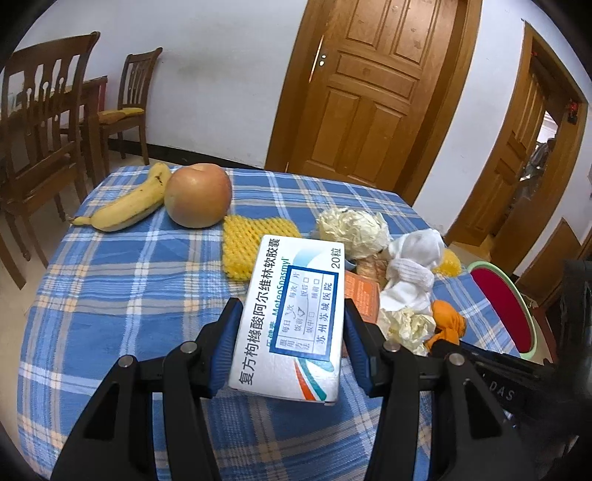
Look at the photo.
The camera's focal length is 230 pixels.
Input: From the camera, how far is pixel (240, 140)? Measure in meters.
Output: The camera is 1.32m from pixel (240, 140).
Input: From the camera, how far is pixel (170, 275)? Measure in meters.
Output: The camera is 0.17m from pixel (170, 275).
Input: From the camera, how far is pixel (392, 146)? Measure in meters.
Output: The camera is 1.31m from pixel (392, 146).
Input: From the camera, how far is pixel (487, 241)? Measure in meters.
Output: The camera is 1.96m from pixel (487, 241).
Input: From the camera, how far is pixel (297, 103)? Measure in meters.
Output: The camera is 1.19m from pixel (297, 103).
